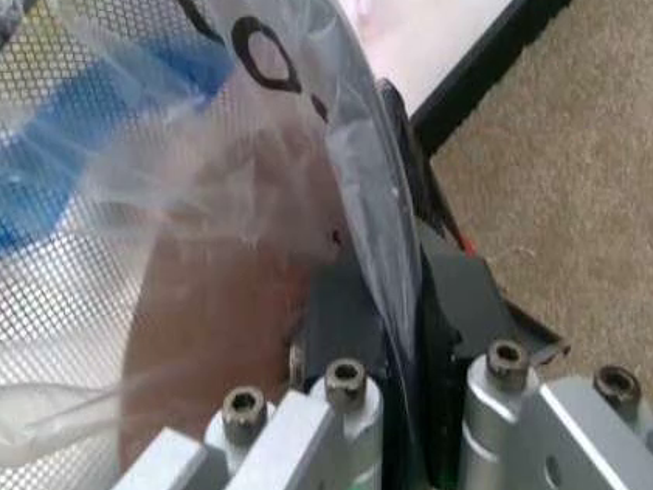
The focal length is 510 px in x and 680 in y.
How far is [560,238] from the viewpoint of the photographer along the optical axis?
433 millimetres

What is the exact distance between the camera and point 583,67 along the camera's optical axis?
18.52 inches

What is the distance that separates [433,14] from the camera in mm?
452

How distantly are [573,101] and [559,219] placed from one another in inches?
3.60

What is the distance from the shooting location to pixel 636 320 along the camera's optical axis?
0.381 m

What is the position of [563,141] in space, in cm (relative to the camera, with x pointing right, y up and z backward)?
(21.8, 7.1, -45.9)

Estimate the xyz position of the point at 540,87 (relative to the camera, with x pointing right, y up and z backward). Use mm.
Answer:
(209, 115, -488)

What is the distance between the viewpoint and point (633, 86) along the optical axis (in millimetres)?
440

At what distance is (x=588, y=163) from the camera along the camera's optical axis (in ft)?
1.447

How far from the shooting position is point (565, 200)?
44.2 cm

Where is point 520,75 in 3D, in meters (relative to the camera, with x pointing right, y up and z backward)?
(0.196, 0.128, -0.506)

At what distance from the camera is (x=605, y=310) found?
39.5 centimetres

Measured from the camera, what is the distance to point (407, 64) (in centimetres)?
47.1
